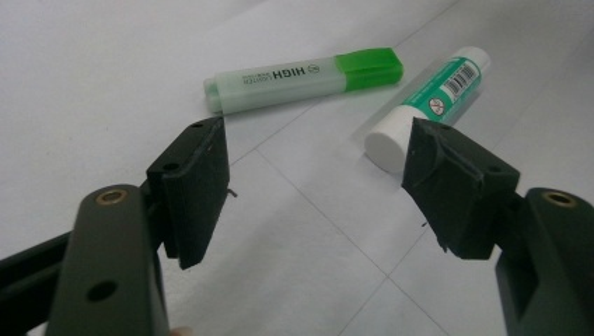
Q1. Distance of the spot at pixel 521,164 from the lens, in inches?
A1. 6.7 inches

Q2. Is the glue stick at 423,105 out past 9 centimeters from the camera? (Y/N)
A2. Y

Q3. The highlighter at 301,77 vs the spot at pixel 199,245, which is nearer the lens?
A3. the spot at pixel 199,245

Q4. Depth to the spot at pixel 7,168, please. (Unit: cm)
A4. 15.1 centimeters

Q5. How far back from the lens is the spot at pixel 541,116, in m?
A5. 0.190 meters

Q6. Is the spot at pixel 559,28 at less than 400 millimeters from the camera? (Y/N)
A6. Y

